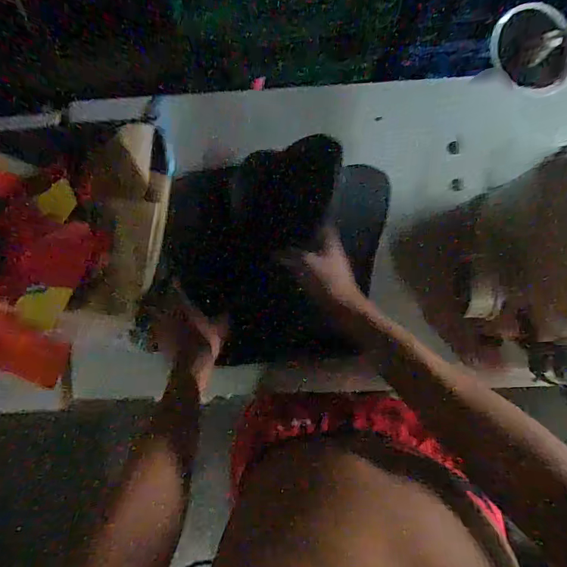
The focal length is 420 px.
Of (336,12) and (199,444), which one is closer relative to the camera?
(199,444)

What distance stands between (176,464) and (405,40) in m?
0.71

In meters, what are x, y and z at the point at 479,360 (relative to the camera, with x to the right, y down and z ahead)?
(0.292, 0.114, 0.622)

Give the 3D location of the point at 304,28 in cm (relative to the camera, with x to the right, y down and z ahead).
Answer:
(3.5, -42.0, 69.0)

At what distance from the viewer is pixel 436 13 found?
0.64 metres

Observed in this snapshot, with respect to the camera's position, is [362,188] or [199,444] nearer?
[199,444]

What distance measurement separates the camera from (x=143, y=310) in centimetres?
61.7

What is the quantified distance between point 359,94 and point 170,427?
0.62 meters

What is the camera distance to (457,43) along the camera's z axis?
2.141 ft

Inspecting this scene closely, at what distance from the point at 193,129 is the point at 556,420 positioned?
2.305ft

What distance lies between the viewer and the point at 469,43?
644 mm

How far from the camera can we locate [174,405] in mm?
525

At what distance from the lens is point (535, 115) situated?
65.5cm

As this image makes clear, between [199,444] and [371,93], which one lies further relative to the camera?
[371,93]

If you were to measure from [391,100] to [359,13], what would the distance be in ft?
0.47

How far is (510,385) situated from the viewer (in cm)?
58.2

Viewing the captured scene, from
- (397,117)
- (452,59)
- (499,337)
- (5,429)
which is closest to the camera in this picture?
(5,429)

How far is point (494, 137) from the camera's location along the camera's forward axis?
0.68m

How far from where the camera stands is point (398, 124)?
740 mm

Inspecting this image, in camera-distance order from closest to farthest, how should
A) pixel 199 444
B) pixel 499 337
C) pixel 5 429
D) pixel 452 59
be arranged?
pixel 5 429, pixel 199 444, pixel 499 337, pixel 452 59

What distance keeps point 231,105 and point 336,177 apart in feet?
0.80

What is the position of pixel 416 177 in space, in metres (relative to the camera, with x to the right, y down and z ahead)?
(0.240, -0.192, 0.756)

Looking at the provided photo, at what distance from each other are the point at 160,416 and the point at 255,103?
53.7cm
